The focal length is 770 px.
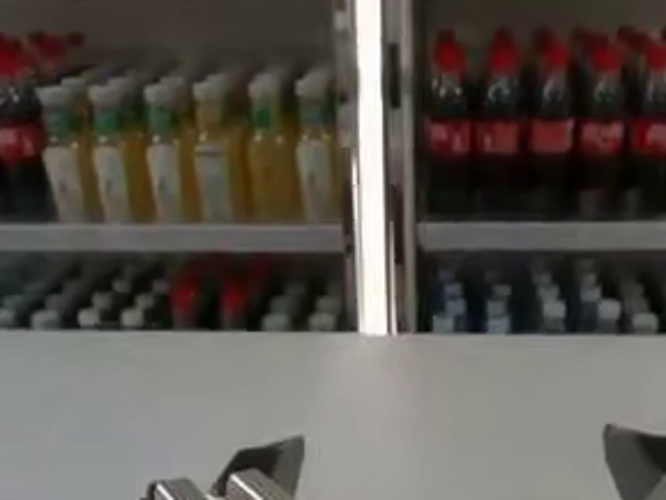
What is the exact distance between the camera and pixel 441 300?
123.0 centimetres

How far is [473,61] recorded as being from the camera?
116.3cm

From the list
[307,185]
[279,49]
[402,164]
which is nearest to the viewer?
[402,164]

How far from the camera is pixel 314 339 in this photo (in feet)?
1.858

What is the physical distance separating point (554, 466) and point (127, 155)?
0.879m

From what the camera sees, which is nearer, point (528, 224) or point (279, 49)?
point (528, 224)

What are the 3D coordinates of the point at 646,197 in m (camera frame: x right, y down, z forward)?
(0.442, -0.076, 1.033)

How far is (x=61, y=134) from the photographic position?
3.762 feet

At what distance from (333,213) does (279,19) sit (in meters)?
0.455

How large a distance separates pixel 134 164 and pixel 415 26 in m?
0.452

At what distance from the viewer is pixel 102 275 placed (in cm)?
140.5

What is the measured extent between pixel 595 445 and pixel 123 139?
34.95 inches

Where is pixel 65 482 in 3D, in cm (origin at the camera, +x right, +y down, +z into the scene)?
(-14.1, 12.5, 42.5)

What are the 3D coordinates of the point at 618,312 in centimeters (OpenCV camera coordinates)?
(41.9, 9.1, 107.3)

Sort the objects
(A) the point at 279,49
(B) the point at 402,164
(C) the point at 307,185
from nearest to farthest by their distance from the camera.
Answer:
1. (B) the point at 402,164
2. (C) the point at 307,185
3. (A) the point at 279,49

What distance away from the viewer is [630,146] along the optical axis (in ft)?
3.344

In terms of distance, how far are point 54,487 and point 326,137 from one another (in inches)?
28.71

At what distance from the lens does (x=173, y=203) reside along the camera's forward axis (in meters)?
1.141

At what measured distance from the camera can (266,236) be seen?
110.5cm

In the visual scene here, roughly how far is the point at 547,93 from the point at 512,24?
32.7 cm

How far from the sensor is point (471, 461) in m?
0.411

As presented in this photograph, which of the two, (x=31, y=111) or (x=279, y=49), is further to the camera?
(x=279, y=49)

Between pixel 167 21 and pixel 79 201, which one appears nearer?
pixel 79 201
